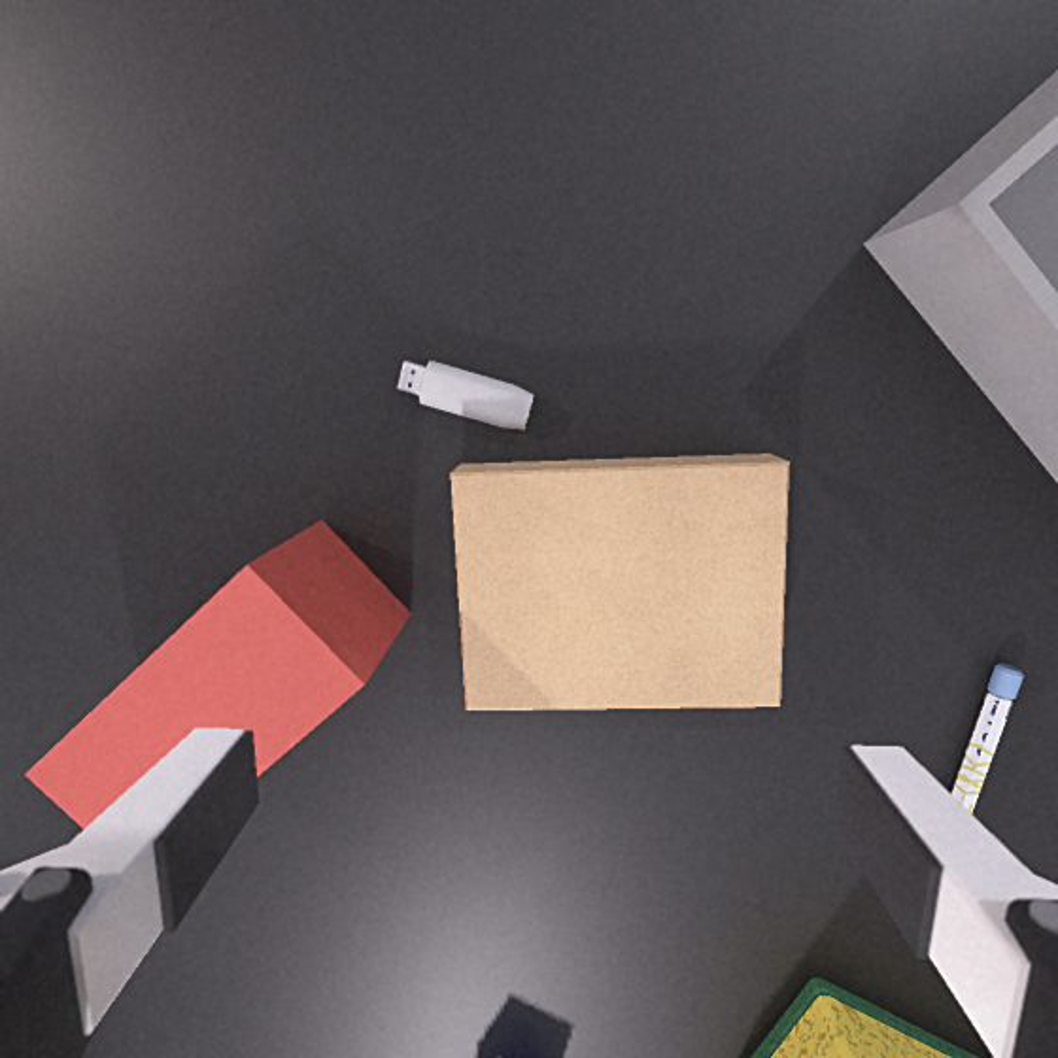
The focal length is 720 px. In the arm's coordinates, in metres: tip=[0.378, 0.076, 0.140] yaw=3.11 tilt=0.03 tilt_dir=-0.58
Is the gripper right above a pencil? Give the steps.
Pencil: pixel (987, 733)
Going straight down, the gripper lands at: (553, 613)
Error right in the image ≈ 0.129 m
Error up in the image ≈ -0.038 m
Image right, in the arm's axes = (cos(yaw), sin(yaw)) = (cos(3.11), sin(3.11)) = (-1.000, 0.032)
Image up, in the arm's axes = (-sin(yaw), cos(yaw)) = (-0.032, -1.000)
Move = error right × image right + error up × image up = 0.129 × (-1.000, 0.032) + (-0.038) × (-0.032, -1.000) = (-0.128, 0.042) m
Target = tip + move = (0.378, 0.076) + (-0.128, 0.042) = (0.250, 0.118) m
Length of the move = √((-0.128)² + 0.042²) = 0.135 m
Lined up (within 0.02 m)? 0.135 ≥ 0.02, so no
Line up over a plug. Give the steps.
Plug: pixel (467, 393)
Going straight down, the gripper lands at: (553, 613)
Error right in the image ≈ -0.026 m
Error up in the image ≈ 0.059 m
Image right, in the arm's axes = (cos(yaw), sin(yaw)) = (cos(3.11), sin(3.11)) = (-1.000, 0.032)
Image up, in the arm's axes = (-sin(yaw), cos(yaw)) = (-0.032, -1.000)
Move = error right × image right + error up × image up = -0.026 × (-1.000, 0.032) + 0.059 × (-0.032, -1.000) = (0.024, -0.060) m
Target = tip + move = (0.378, 0.076) + (0.024, -0.060) = (0.402, 0.016) m
Length of the move = √(0.024² + (-0.060)²) = 0.065 m
Lined up to begin with (within 0.02 m)? 0.065 ≥ 0.02, so no
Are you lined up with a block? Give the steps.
Block: pixel (237, 671)
Going straight down, the gripper lands at: (553, 613)
Error right in the image ≈ -0.076 m
Error up in the image ≈ -0.006 m
Image right, in the arm's axes = (cos(yaw), sin(yaw)) = (cos(3.11), sin(3.11)) = (-1.000, 0.032)
Image up, in the arm's axes = (-sin(yaw), cos(yaw)) = (-0.032, -1.000)
Move = error right × image right + error up × image up = -0.076 × (-1.000, 0.032) + (-0.006) × (-0.032, -1.000) = (0.076, 0.004) m
Target = tip + move = (0.378, 0.076) + (0.076, 0.004) = (0.454, 0.080) m
Length of the move = √(0.076² + 0.004²) = 0.076 m
Lined up (within 0.02 m)? 0.076 ≥ 0.02, so no
